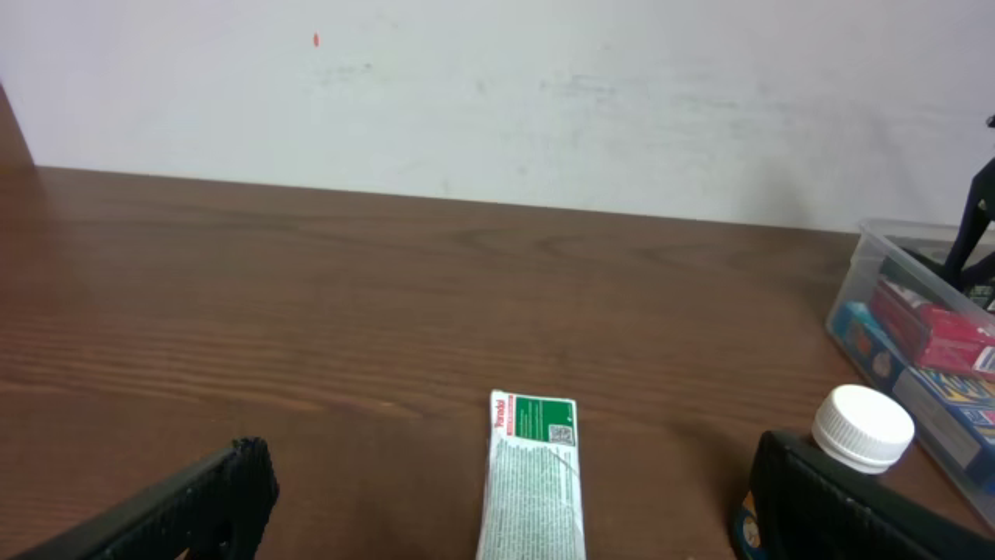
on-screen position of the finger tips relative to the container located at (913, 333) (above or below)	below
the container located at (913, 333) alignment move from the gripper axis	right: 11.1 inches; down: 4.4 inches
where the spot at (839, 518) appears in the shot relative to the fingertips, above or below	below
